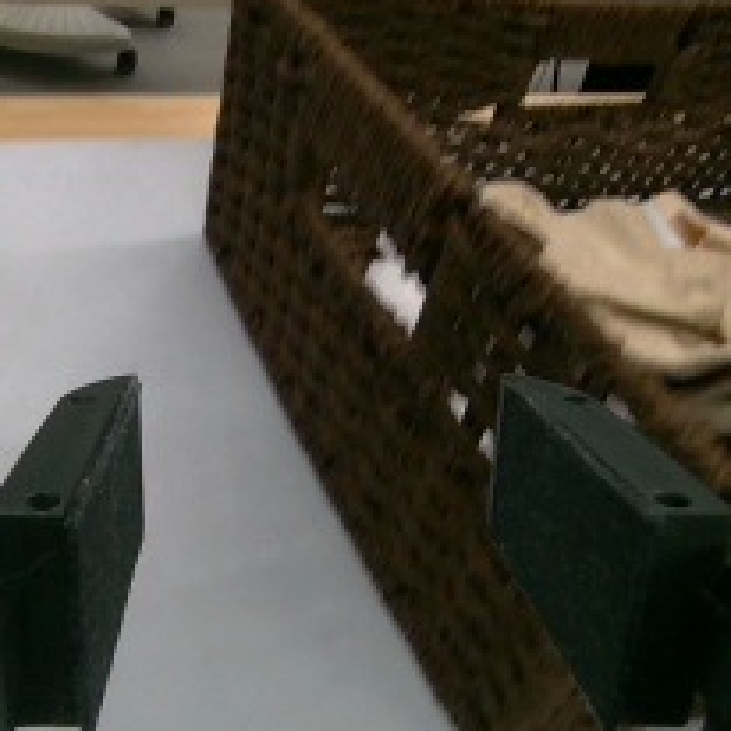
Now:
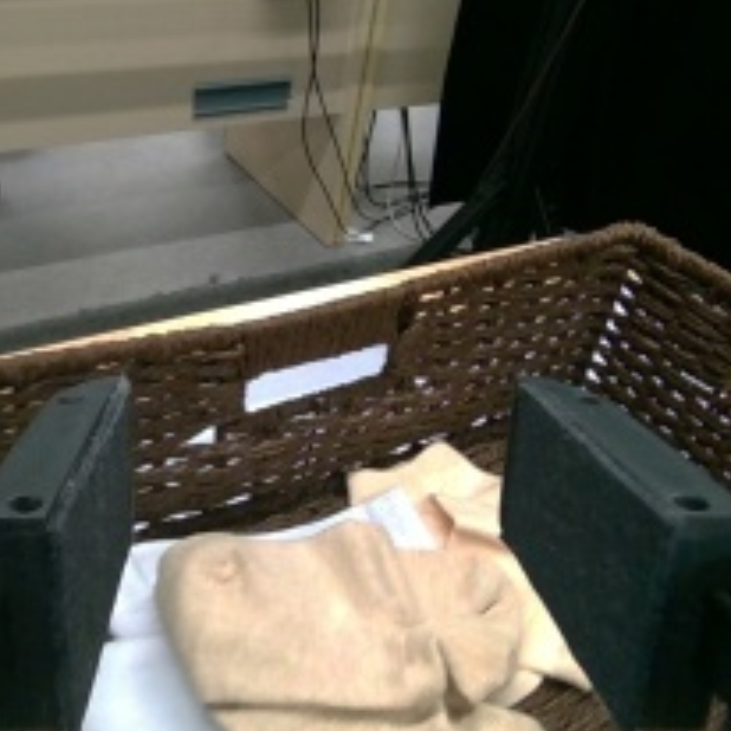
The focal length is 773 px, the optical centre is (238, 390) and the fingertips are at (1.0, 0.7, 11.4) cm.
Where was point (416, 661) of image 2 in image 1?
[697, 290]
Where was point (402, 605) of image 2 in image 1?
[670, 264]
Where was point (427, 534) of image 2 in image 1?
[677, 240]
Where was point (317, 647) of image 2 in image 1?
[606, 265]
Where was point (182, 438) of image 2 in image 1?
[467, 108]
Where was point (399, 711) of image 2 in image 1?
[683, 318]
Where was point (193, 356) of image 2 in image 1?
[503, 16]
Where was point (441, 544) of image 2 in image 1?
[689, 248]
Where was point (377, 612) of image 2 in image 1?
[649, 263]
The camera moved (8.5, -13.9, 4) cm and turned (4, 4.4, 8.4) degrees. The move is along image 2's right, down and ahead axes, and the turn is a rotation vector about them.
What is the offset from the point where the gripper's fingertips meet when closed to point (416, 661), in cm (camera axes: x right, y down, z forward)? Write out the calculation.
Match in image 1: (697, 290)
Lens distortion: small
Corrected for the turn = (697, 290) rotated by (-4, -4.4, -8.4) degrees = (602, 289)
Disparity in y = 289 - 661 = -372 px
Pixels from centre = 289 - 390 = -101 px
Depth = (focal length * move down - pixels from centre * move ahead) / disparity = (773 * (-13.9) - (-101) * 4) / (-372) = (-10744.7 - (-404)) / (-372) = -10340.7 / (-372) = 27.8 cm
Right of the camera = (x - centre x) * depth / focal length = (416 - 238) * 27.8 / 773 = 6.4 cm
Down from the camera = (y - centre y) * depth / focal length = (661 - 390) * 27.8 / 773 = 9.7 cm
From the fingertips = (right, down, depth) - fingertips = (6.4, 9.7, 27.8) - (1.0, 0.7, 11.4) = (5.4, 9.0, 16.4) cm
Between the fingers? no
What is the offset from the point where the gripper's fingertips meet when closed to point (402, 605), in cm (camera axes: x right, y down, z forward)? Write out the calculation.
Match in image 1: (670, 264)
Lens distortion: small
Corrected for the turn = (670, 264) rotated by (-4, -4.4, -8.4) degrees = (573, 268)
Disparity in y = 268 - 605 = -337 px
Pixels from centre = 268 - 390 = -122 px
Depth = (focal length * move down - pixels from centre * move ahead) / disparity = (773 * (-13.9) - (-122) * 4) / (-337) = (-10744.7 - (-488)) / (-337) = -10256.7 / (-337) = 30.4 cm
Right of the camera = (x - centre x) * depth / focal length = (402 - 238) * 30.4 / 773 = 6.4 cm
Down from the camera = (y - centre y) * depth / focal length = (605 - 390) * 30.4 / 773 = 8.5 cm
From the fingertips = (right, down, depth) - fingertips = (6.4, 8.5, 30.4) - (1.0, 0.7, 11.4) = (5.4, 7.8, 19.0) cm
Between the fingers? no
